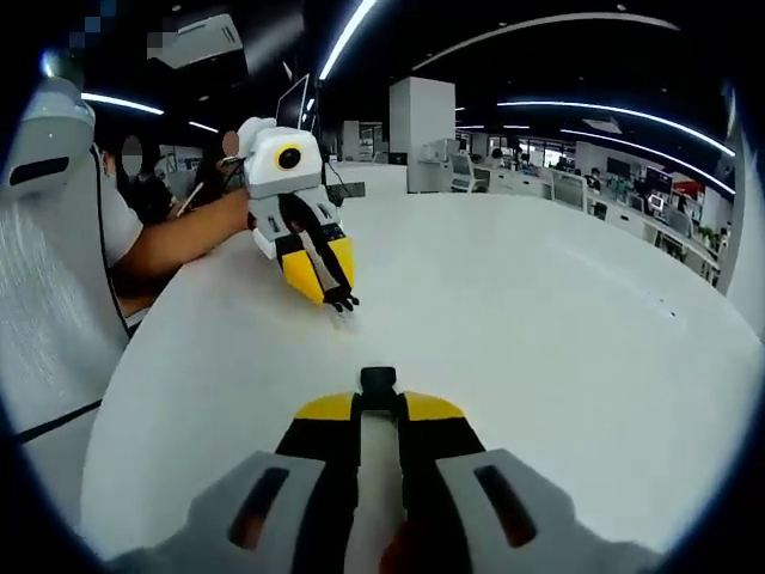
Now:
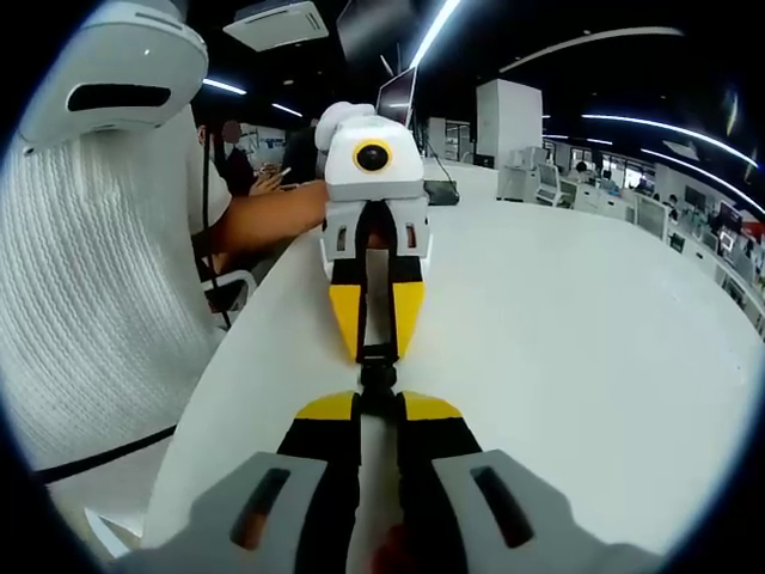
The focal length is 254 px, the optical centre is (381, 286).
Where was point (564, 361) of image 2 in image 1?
[397, 339]
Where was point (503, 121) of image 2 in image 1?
[415, 117]
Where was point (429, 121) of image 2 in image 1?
[344, 125]
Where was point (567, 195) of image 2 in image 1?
[481, 181]
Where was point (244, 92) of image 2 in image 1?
[161, 112]
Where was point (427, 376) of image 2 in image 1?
[253, 363]
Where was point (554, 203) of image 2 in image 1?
[468, 190]
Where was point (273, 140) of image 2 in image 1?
[191, 160]
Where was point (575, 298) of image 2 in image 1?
[433, 275]
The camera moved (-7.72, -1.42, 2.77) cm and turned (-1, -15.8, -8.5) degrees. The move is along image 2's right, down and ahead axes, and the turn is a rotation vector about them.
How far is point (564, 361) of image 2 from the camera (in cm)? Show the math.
In image 1: (397, 339)
Lens distortion: too large to triangulate
Depth: about 14.0 cm
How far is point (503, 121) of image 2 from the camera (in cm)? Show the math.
In image 1: (415, 117)
Lens distortion: too large to triangulate
Depth: about 344.2 cm
